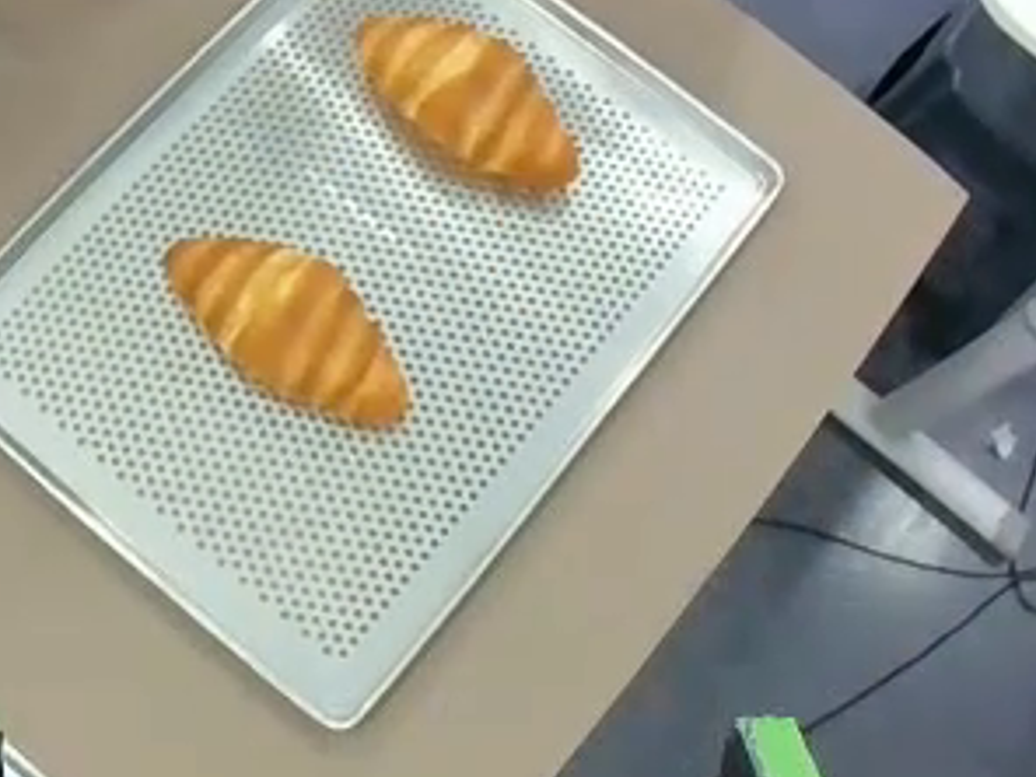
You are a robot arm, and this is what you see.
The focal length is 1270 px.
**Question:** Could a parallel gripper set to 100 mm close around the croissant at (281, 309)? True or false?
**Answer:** true

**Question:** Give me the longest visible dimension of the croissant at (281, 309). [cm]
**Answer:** 12.5 cm

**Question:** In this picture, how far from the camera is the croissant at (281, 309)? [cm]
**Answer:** 62.9 cm

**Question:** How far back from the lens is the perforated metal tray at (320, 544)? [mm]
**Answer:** 644 mm

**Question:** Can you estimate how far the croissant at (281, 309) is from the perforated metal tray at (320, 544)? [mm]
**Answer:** 121 mm

